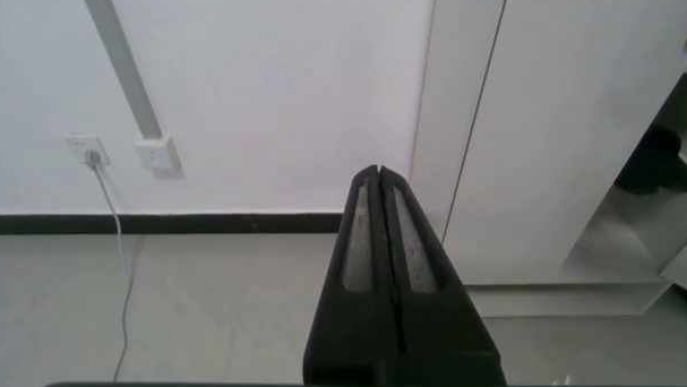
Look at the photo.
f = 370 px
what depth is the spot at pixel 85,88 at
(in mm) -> Estimated at 637 millimeters.
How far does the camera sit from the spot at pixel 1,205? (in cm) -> 79.7 centimeters, roughly.
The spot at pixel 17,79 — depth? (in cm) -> 62.3 centimeters, roughly.
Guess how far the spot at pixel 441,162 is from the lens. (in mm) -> The depth is 540 millimeters.
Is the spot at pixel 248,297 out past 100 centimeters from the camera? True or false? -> false
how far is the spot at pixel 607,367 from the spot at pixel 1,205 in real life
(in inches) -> Somewhere around 50.8 inches.
